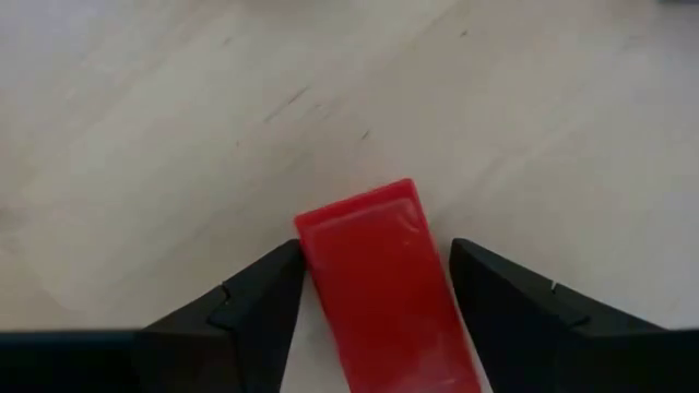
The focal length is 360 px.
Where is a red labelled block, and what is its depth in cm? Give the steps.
Location: (372, 258)
Endpoints: (330, 322), (446, 283)
Apparent span = √((446 − 330)² + (322 − 283)²) = 122 px
True span ≈ 3.1 cm
Depth = focal length × true span / apparent span = 360 × 3.1 / 122 = 9.1 cm
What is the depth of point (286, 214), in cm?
10.8
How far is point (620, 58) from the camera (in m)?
0.113
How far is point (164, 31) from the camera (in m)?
0.108
